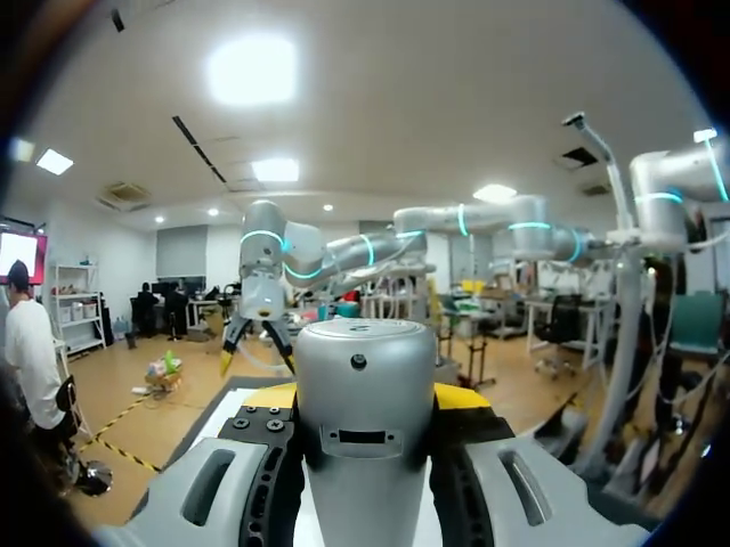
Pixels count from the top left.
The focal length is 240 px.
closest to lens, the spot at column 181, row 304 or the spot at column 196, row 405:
The spot at column 196, row 405
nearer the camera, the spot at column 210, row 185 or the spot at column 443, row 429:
The spot at column 443, row 429
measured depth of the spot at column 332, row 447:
0.07 meters
